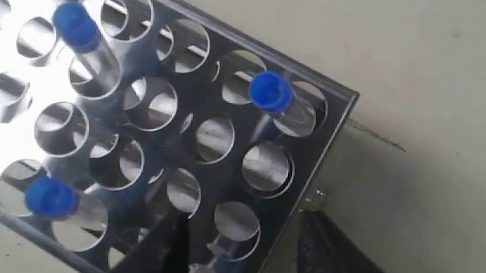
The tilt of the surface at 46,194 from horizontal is 13°.
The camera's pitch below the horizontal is 82°.
